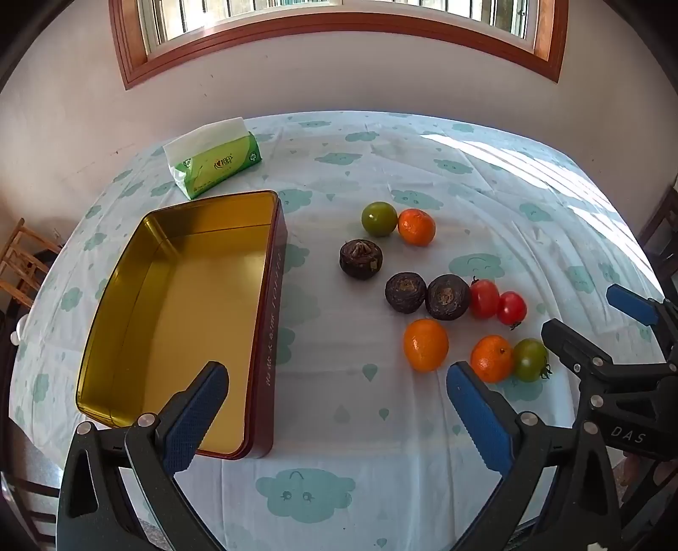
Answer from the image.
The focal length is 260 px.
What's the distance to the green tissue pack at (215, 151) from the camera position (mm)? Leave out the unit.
313

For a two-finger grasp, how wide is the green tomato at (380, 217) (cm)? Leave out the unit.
4

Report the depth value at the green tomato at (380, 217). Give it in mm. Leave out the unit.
249

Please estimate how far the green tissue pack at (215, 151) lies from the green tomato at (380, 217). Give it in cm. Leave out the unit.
26

